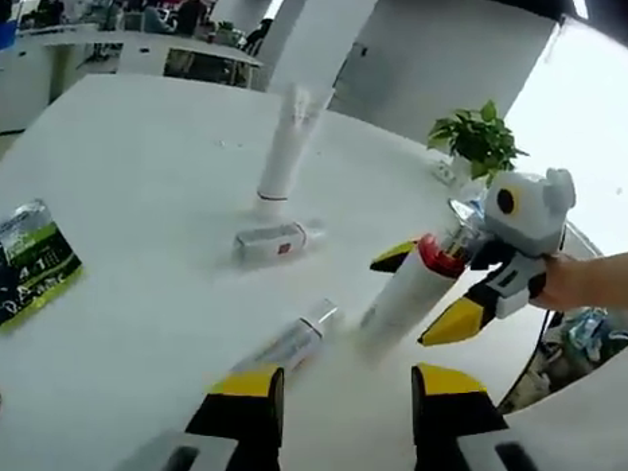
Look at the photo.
upright white tube position in the image: x=285, y=148
white table pixel: x=143, y=180
potted plant position in the image: x=479, y=140
pixel x=203, y=210 depth (from camera) (inches): 13.6
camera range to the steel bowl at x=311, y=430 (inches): Not in the image
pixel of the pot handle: Not found
est. distance pixel x=422, y=168 to pixel x=468, y=121 (inches): 11.3
small bottle position in the image: x=280, y=242
